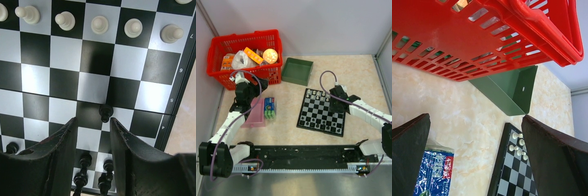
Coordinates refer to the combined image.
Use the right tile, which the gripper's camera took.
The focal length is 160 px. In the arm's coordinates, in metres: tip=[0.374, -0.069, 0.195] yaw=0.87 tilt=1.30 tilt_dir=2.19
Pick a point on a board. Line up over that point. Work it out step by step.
Board: at (512, 179)
Going straight down, the gripper lands at: (408, 134)
Gap right in the picture ~ 0.271 m
Gap up in the picture ~ -0.097 m
Picture right, in the arm's axes = (cos(yaw), sin(yaw)) = (cos(0.87), sin(0.87)) = (0.645, 0.764)
Picture up, in the arm's axes = (-sin(yaw), cos(yaw)) = (-0.764, 0.645)
Move = gap right * picture right + gap up * picture up = 0.271 * (0.645, 0.764) + (-0.097) * (-0.764, 0.645) = (0.249, 0.144) m
Target = tip + move = (0.374, -0.069) + (0.249, 0.144) = (0.623, 0.075) m
Distance to move = sqrt(0.249**2 + 0.144**2) = 0.288 m
Lined up already (within 0.02 m)? 0.288 >= 0.02, so no
